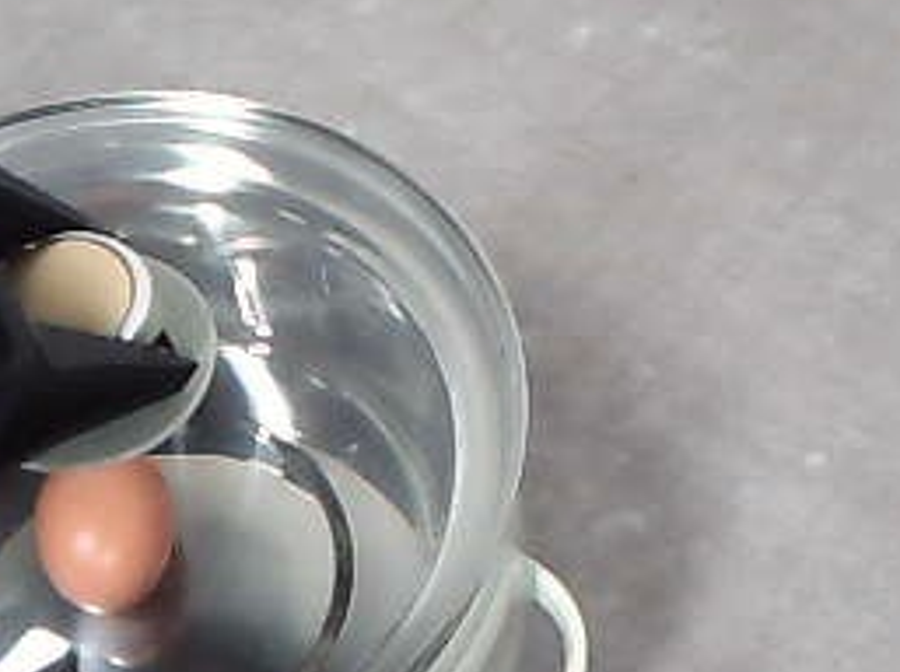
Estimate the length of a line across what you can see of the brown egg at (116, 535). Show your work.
True size ≈ 4.1 cm
Edge pixels: (36, 535), (173, 535)
Size in the image = 173 − 36 = 137 px
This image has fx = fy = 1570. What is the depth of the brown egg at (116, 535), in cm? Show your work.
Distance = focal length × true size ÷ size in the image = 1570 × 4.1 ÷ 137 = 47.0 cm
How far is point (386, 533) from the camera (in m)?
0.543
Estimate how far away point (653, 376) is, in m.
0.622
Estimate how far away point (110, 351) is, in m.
0.391
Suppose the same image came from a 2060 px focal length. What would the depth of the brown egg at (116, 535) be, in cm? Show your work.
Distance = focal length × true size ÷ size in the image = 2060 × 4.1 ÷ 137 = 61.6 cm
